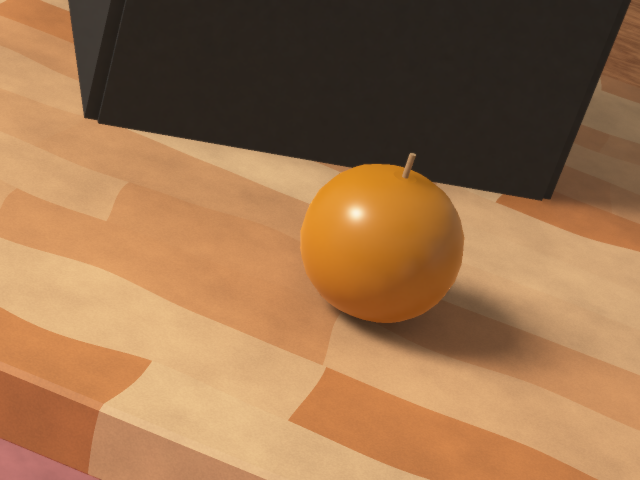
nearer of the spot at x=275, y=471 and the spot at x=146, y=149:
spot at x=275, y=471
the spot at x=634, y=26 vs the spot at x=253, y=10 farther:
spot at x=634, y=26
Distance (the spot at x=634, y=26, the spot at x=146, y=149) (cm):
238
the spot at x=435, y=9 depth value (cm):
66
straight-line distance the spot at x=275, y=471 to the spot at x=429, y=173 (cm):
28
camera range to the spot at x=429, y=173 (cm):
70
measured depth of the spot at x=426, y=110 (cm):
68
